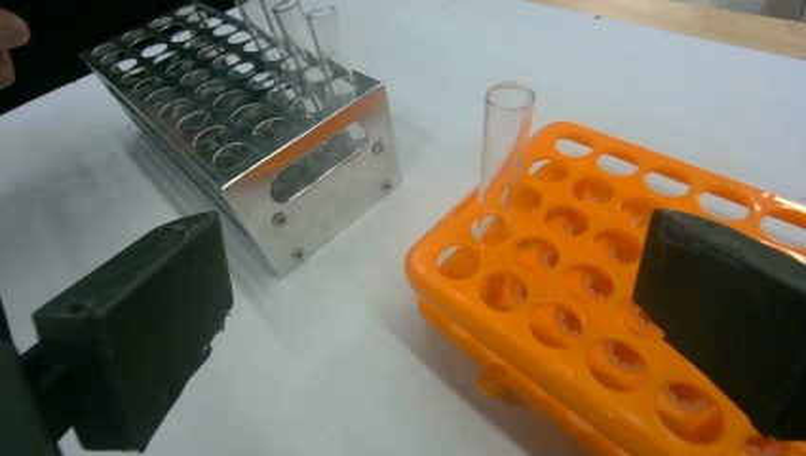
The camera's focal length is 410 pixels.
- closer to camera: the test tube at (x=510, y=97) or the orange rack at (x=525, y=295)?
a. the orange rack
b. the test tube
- b.
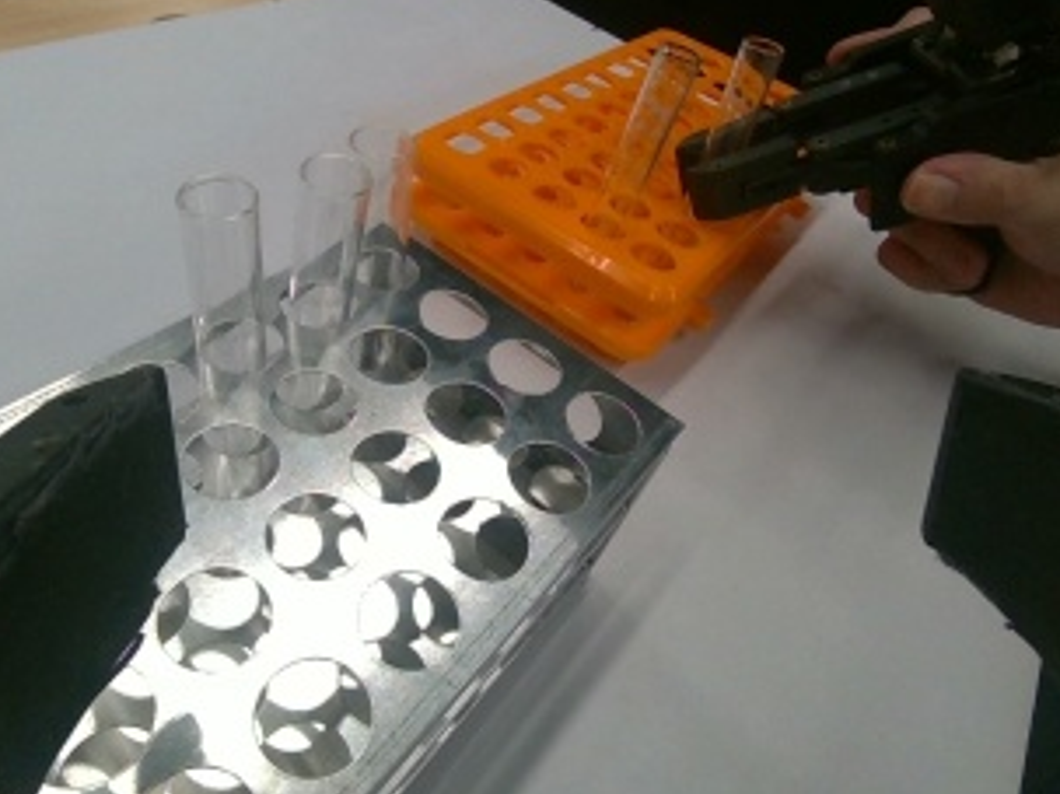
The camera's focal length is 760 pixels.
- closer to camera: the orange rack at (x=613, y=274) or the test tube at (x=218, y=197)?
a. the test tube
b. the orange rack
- a.
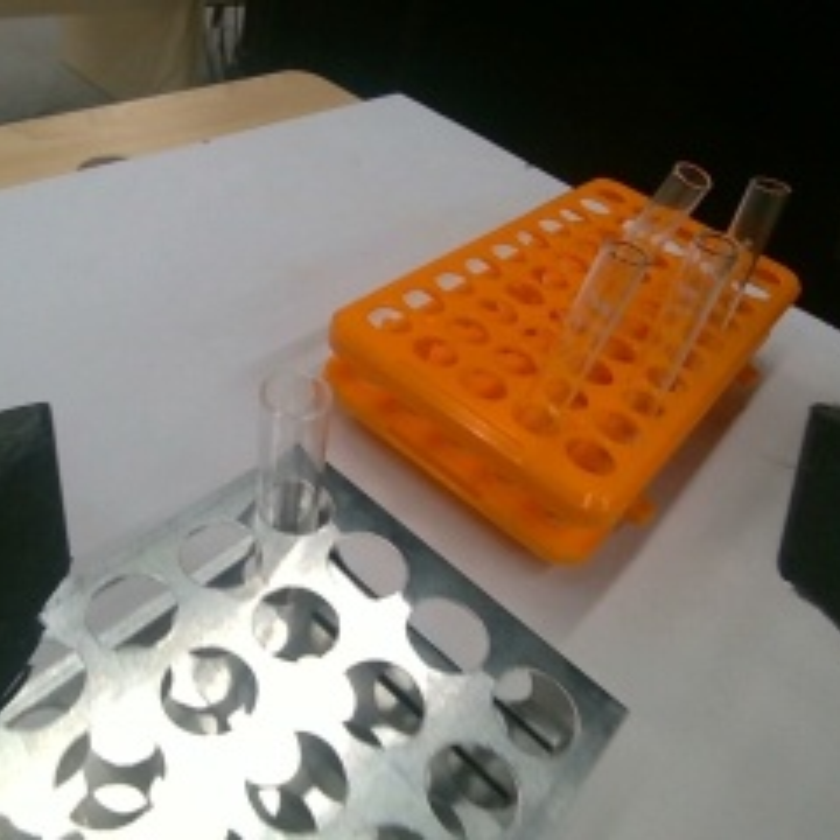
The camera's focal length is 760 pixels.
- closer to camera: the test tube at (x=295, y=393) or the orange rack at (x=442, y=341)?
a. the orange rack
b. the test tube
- b.
